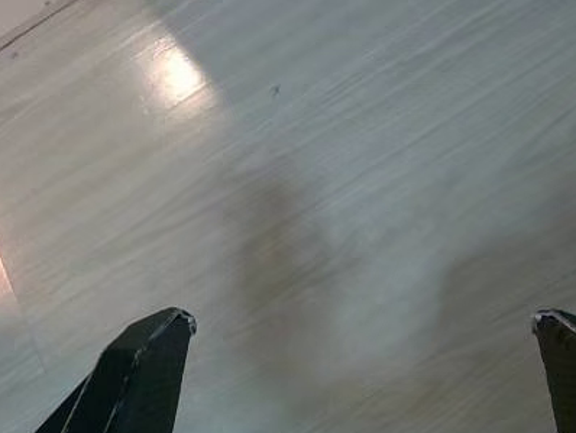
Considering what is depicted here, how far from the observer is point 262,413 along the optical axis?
1.691 ft

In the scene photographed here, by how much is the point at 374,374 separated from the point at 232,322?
13.9 cm

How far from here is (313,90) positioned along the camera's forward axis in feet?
1.961

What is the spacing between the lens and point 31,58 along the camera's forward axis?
69.6cm

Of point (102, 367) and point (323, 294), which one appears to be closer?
point (102, 367)

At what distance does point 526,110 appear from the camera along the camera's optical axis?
0.537 meters

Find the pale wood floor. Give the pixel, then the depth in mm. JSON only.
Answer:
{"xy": [330, 148], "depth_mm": 575}

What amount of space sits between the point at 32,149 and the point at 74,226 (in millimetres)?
111

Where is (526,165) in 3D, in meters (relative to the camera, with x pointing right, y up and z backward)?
(0.217, 0.046, -0.524)

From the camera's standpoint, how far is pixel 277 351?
53.0 cm

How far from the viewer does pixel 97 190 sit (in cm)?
61.7

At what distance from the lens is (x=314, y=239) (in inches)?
21.75

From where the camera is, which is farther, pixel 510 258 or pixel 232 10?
pixel 232 10

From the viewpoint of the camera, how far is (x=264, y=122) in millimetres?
600

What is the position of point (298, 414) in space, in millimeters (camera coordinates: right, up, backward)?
(9, -174, -508)

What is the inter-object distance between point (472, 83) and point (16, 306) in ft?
1.648

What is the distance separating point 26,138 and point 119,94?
0.114m

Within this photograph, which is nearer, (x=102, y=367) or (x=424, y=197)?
(x=102, y=367)
